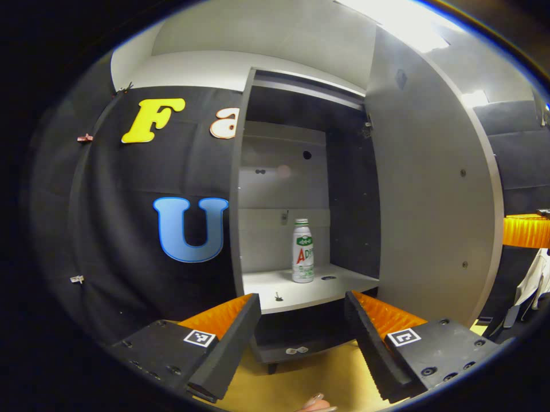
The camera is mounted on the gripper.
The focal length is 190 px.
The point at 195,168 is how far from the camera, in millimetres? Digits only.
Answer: 734
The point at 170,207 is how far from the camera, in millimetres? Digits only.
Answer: 679
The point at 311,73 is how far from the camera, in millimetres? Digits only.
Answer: 1524
